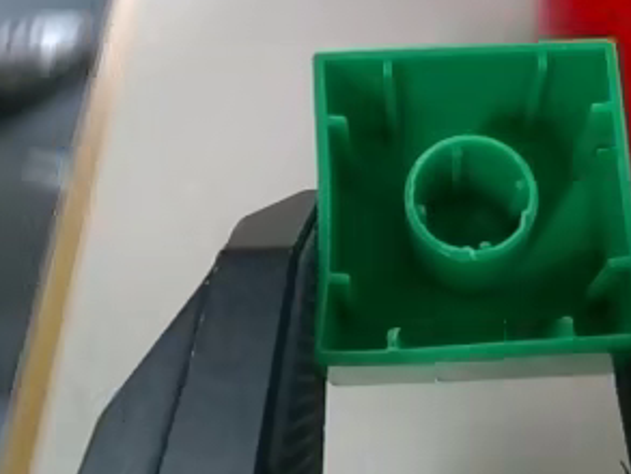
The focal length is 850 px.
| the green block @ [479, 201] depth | 0.090 meters |
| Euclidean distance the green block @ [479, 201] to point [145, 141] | 0.081 meters |
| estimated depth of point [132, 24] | 0.160 meters |
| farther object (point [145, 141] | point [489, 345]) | Point [145, 141] |
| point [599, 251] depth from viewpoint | 0.081 meters |
